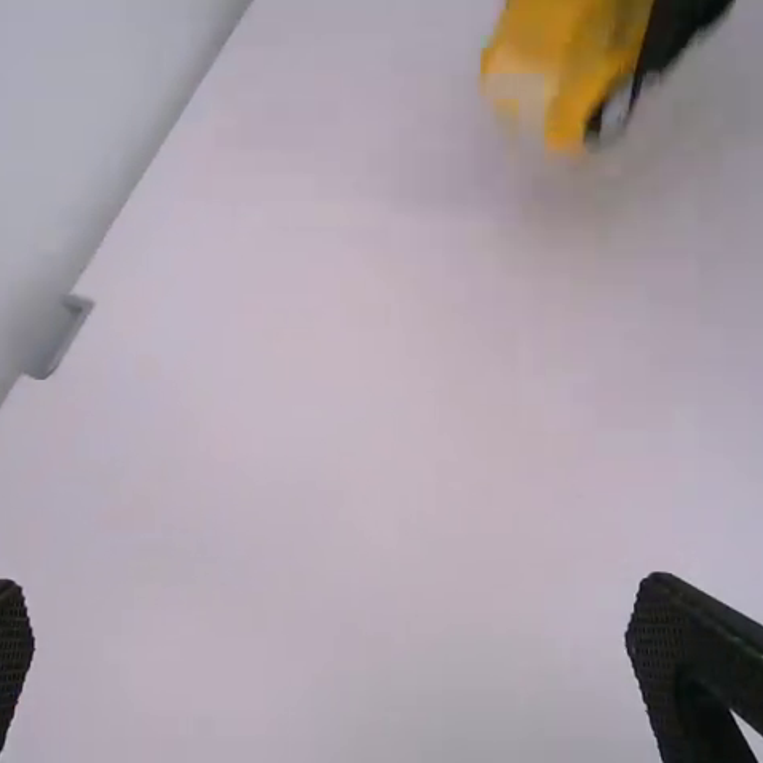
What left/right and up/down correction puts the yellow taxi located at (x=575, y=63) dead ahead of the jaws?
right by 3.5 inches, up by 3.1 inches

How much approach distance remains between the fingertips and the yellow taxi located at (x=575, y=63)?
7.2 inches

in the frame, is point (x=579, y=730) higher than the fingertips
no

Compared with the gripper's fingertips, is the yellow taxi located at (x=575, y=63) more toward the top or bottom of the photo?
top

